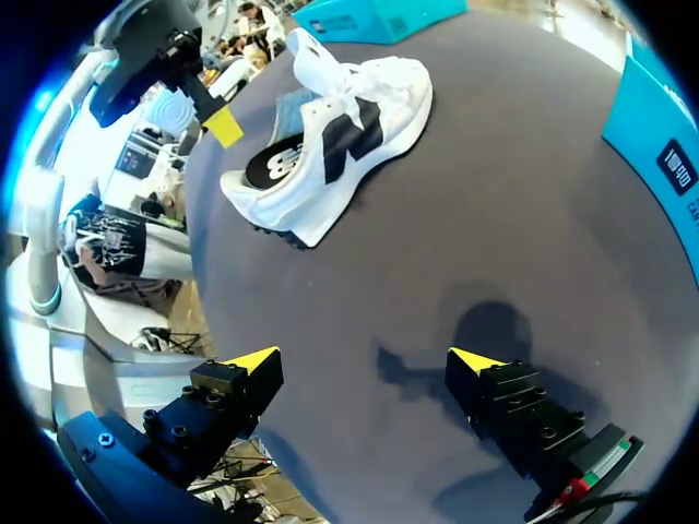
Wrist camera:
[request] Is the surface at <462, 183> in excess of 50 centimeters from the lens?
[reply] no
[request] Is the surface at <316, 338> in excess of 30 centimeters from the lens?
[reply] no
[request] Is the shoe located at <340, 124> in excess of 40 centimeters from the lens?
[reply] no
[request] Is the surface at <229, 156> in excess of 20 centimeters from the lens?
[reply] yes
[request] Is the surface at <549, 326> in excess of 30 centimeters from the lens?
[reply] no
